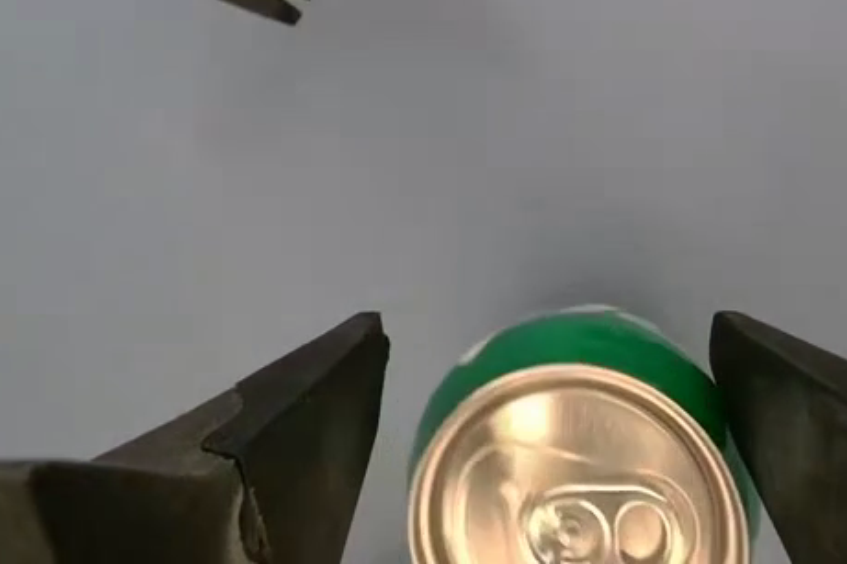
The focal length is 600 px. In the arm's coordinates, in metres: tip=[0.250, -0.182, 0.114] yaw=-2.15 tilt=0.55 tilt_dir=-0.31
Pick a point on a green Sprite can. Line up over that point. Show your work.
Green Sprite can: at (570, 469)
Going straight down, the gripper lands at: (547, 343)
Offset right in the image ≈ 0.004 m
Offset up in the image ≈ -0.020 m
Image right, in the arm's axes = (cos(yaw), sin(yaw)) = (cos(-2.15), sin(-2.15)) = (-0.547, -0.837)
Image up, in the arm's axes = (-sin(yaw), cos(yaw)) = (0.837, -0.547)
Move = offset right * image right + offset up * image up = 0.004 * (-0.547, -0.837) + (-0.020) * (0.837, -0.547) = (-0.019, 0.008) m
New position = tip + move = (0.250, -0.182) + (-0.019, 0.008) = (0.231, -0.174) m
Distance to move = sqrt((-0.019)^2 + 0.008^2) = 0.021 m
Lined up before the move (within 0.02 m)? 0.021 >= 0.02, so no
